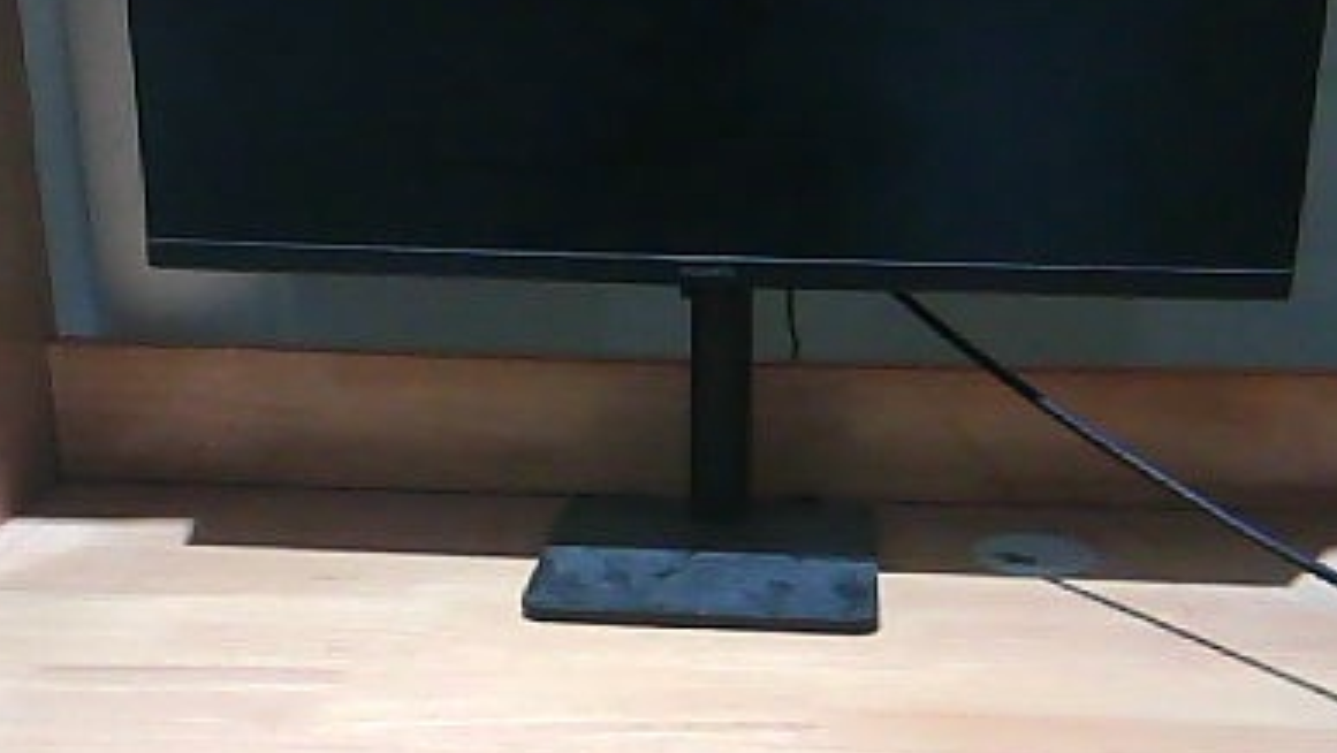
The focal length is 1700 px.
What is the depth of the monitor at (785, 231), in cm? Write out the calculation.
Real size ≈ 56.8 cm
Opposite edges: (146, 231), (1297, 231)
Size in the image = 1297 - 146 = 1151 px
Depth = focal length × real size / size in the image = 1700 × 56.8 / 1151 = 83.9 cm
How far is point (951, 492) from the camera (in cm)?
100.5
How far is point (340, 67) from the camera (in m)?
0.82
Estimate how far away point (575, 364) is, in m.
0.99
